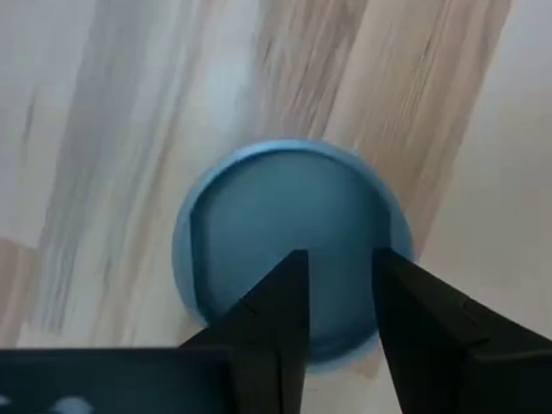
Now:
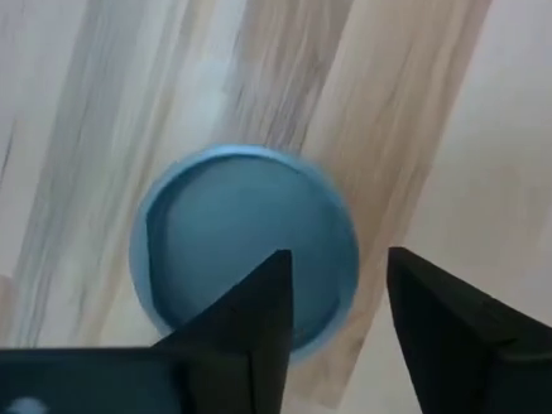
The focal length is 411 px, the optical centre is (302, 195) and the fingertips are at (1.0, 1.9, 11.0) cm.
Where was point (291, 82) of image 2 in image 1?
[319, 39]
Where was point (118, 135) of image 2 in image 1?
[139, 106]
